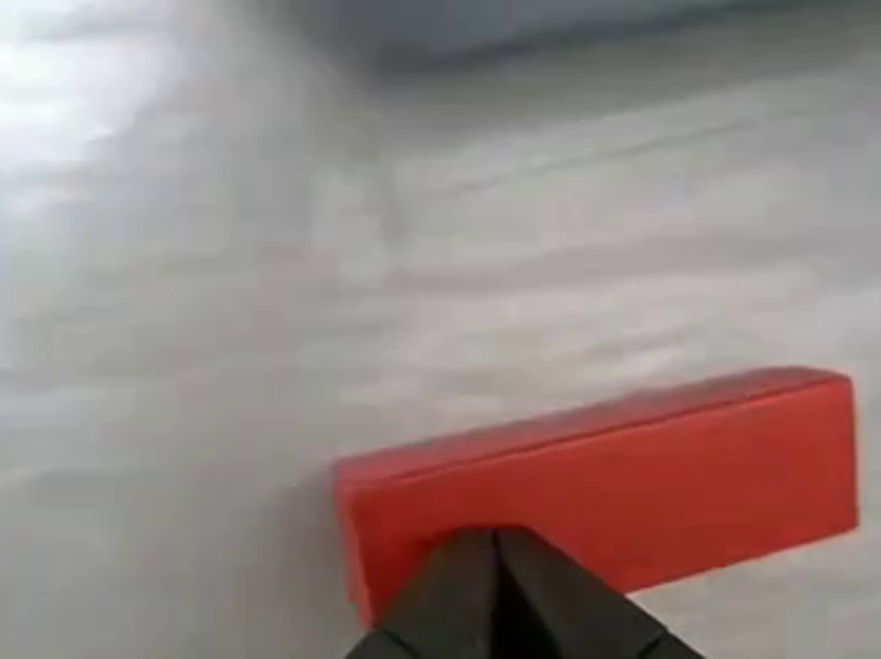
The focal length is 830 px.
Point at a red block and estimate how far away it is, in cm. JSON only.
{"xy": [609, 487], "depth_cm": 10.8}
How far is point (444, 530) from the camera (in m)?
0.10
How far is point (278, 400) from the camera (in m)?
0.11
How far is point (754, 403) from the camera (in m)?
0.11
